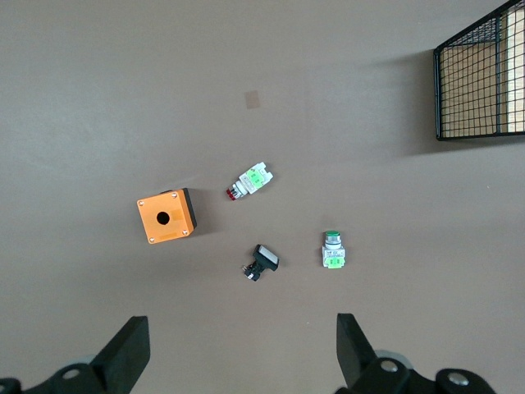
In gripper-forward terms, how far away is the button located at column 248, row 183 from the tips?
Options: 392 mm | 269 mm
392 mm
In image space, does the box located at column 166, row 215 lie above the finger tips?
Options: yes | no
yes
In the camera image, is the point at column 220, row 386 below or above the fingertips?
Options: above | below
below
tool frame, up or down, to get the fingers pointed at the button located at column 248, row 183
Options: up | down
up
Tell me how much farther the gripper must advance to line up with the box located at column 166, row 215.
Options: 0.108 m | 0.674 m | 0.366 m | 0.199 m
0.366 m
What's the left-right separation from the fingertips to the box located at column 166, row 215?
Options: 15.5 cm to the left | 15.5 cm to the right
15.5 cm to the left
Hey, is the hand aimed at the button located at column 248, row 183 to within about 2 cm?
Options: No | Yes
No
